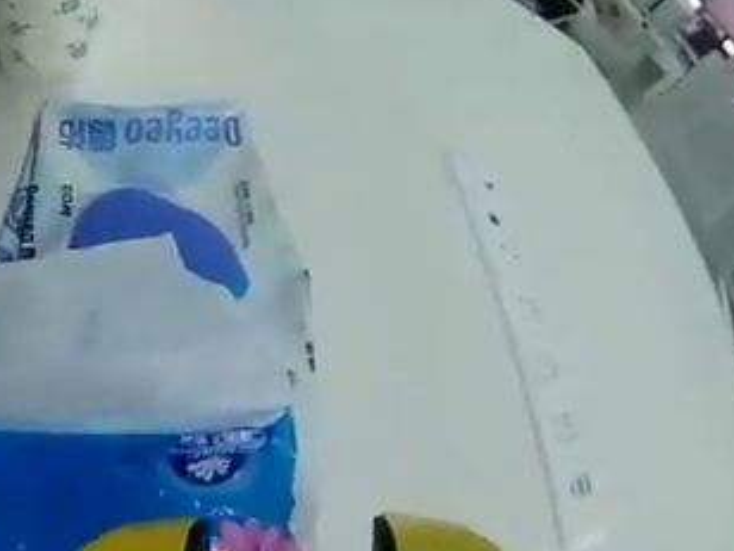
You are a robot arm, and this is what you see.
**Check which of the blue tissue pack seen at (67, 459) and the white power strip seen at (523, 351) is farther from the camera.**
The white power strip

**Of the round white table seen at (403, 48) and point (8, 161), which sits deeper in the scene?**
The round white table seen at (403, 48)

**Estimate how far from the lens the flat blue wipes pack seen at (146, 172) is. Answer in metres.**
0.216m

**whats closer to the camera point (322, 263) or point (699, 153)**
Point (322, 263)

